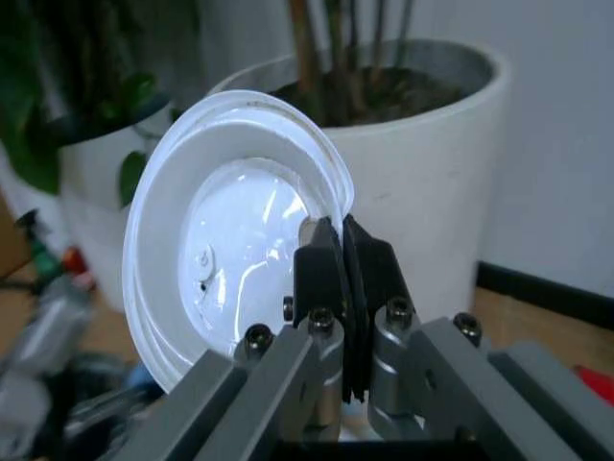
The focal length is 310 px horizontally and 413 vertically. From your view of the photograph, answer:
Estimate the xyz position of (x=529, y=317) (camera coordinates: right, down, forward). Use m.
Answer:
(0.544, 0.150, 0.741)

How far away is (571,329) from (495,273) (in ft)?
0.575

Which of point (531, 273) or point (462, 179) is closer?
point (462, 179)

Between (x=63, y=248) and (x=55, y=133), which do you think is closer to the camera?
(x=55, y=133)

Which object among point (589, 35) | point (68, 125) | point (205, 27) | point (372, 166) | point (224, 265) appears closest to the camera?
point (224, 265)

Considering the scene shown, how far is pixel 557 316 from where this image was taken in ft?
2.402

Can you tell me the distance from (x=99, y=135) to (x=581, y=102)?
3.357 ft

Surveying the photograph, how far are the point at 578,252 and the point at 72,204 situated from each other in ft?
3.985

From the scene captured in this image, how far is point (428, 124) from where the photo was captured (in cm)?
27.8

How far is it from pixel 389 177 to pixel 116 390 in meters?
0.326

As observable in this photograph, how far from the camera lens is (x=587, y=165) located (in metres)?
0.611

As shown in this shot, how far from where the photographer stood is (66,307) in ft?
1.006

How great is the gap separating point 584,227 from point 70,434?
0.912m

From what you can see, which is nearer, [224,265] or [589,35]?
[224,265]

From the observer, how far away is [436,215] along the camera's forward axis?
12.54 inches

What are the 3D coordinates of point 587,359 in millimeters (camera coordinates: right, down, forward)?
(602, 199, 650)

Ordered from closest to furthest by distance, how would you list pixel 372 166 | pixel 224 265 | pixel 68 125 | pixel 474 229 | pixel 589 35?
pixel 224 265, pixel 372 166, pixel 474 229, pixel 589 35, pixel 68 125

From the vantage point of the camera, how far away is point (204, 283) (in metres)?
0.163

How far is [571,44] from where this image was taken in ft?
1.836

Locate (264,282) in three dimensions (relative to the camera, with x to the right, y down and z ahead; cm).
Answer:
(-2.0, 1.8, 15.6)

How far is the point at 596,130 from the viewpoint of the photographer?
0.584 metres

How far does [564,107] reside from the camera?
598mm

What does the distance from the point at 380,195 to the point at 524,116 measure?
541 millimetres
